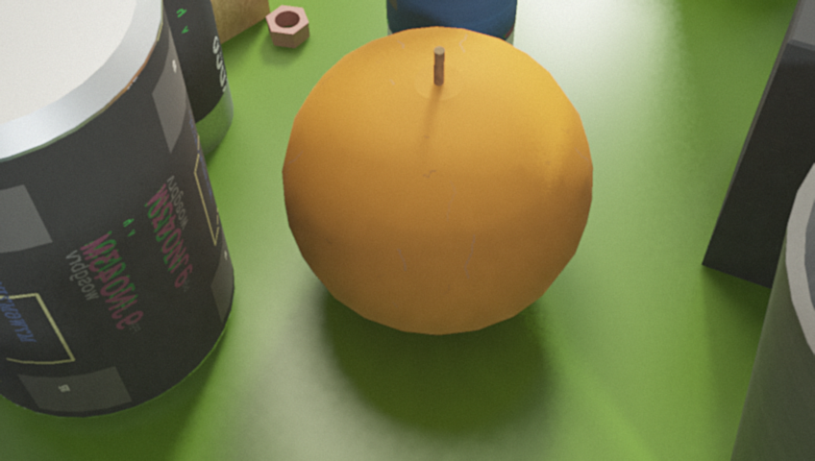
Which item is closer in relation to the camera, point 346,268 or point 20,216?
point 20,216

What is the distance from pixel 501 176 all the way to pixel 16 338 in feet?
0.379

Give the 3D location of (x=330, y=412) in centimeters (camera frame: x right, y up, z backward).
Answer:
(-2.0, -4.8, -27.4)

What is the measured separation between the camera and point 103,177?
0.674 feet

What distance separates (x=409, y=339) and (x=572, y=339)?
45mm

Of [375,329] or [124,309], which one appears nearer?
[124,309]

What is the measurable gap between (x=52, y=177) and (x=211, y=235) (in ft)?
0.219

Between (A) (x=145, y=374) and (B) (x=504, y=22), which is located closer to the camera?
(A) (x=145, y=374)

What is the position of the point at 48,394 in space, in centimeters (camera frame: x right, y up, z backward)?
(-8.9, -4.1, -25.8)

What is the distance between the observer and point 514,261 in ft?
0.793

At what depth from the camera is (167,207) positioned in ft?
0.753

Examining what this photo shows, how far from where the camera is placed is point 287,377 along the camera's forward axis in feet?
0.918

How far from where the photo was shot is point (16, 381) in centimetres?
25.5

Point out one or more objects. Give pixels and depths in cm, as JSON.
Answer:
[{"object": "nut", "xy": [288, 19], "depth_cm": 35.7}]

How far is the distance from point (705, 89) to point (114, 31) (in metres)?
0.207

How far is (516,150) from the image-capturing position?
0.777 feet

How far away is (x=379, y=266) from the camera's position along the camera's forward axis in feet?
0.791

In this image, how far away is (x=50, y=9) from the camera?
20.5 centimetres
